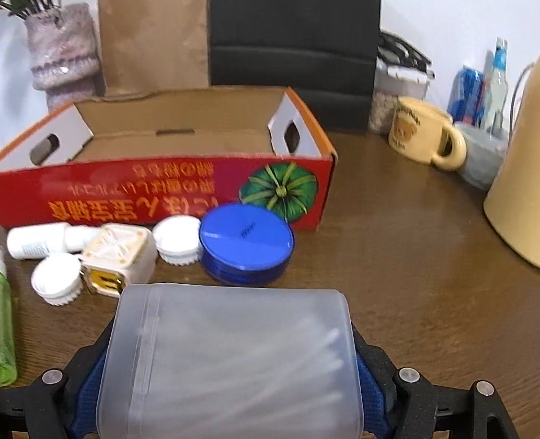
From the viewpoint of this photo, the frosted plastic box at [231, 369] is 3.2 in away.
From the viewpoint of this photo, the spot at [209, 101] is 15.0 in away.
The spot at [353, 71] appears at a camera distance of 15.8 in.
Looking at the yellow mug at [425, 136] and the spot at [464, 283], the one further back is the yellow mug at [425, 136].
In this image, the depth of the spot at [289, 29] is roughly 14.4 in.
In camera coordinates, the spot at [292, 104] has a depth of 13.5 in.
